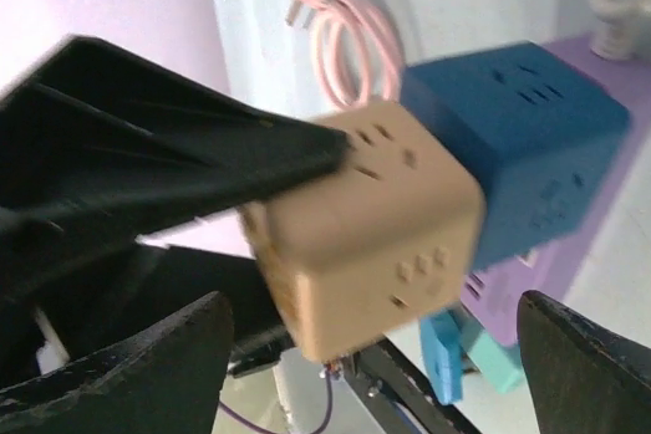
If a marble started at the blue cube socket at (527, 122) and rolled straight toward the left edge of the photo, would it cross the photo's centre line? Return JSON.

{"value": "yes"}

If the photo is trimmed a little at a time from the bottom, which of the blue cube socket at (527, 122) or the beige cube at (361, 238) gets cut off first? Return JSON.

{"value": "the beige cube"}

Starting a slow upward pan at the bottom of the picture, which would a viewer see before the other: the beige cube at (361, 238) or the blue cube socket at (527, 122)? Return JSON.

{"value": "the beige cube"}

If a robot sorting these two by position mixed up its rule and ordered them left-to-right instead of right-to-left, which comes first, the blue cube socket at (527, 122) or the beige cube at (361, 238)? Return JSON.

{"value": "the beige cube"}

